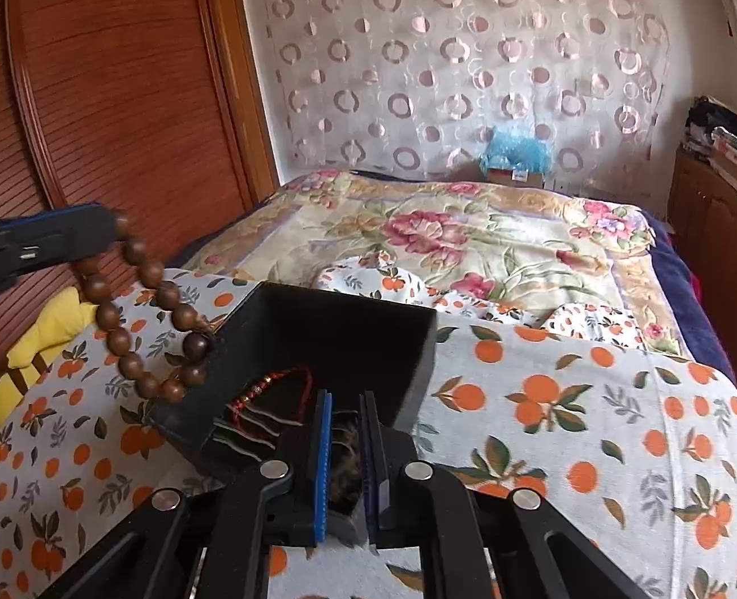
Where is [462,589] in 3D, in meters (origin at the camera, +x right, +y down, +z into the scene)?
(0.018, 0.049, 0.043)

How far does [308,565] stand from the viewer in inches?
5.49

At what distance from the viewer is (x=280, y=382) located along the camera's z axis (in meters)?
0.234

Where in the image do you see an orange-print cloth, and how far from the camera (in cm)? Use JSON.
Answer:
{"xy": [572, 416], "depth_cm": 19.1}

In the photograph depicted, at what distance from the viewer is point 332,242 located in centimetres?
100.7

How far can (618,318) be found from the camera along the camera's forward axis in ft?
2.044

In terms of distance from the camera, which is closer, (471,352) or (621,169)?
(471,352)

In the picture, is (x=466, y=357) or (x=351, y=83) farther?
(x=351, y=83)

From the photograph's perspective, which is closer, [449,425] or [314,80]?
[449,425]

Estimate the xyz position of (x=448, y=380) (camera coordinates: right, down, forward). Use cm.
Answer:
(5.5, 5.5, 23.0)

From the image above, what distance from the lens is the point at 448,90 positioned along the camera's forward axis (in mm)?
1595

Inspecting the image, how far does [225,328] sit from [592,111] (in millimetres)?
1971

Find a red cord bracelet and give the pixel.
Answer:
(269,387)

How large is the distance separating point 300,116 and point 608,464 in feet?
7.358

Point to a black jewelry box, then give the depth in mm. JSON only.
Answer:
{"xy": [345, 325], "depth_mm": 226}

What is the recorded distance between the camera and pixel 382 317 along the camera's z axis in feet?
0.697

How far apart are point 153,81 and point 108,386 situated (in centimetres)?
98.0

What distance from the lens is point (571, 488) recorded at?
15.4cm

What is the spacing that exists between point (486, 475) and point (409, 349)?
0.090 metres

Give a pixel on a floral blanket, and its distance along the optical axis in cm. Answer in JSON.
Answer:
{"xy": [458, 240], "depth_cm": 94.2}

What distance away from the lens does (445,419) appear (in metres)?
0.206
